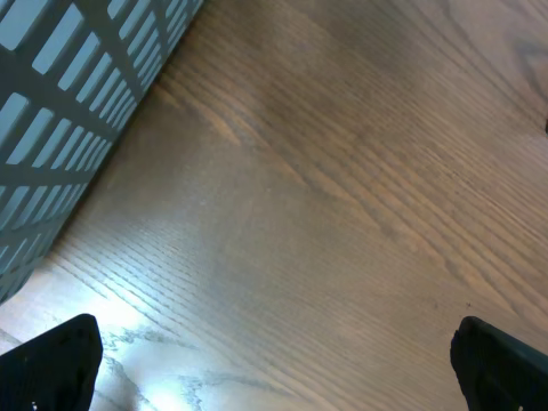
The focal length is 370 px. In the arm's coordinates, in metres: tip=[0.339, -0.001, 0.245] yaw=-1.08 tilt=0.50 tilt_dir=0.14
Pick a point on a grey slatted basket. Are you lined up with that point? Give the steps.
Grey slatted basket: pixel (14, 137)
Spot straight below the gripper: (222, 244)
Gap right in the picture ≈ -0.091 m
Gap up in the picture ≈ 0.060 m
Picture right, in the arm's axes = (cos(yaw), sin(yaw)) = (cos(-1.08), sin(-1.08)) = (0.471, -0.882)
Picture up, in the arm's axes = (-sin(yaw), cos(yaw)) = (0.882, 0.471)
Move = gap right × picture right + gap up × picture up = -0.091 × (0.471, -0.882) + 0.060 × (0.882, 0.471) = (0.010, 0.109) m
New position = tip + move = (0.339, -0.001) + (0.010, 0.109) = (0.349, 0.108) m
Distance to move = √(0.010² + 0.109²) = 0.109 m
Lined up (within 0.02 m)? 0.109 ≥ 0.02, so no
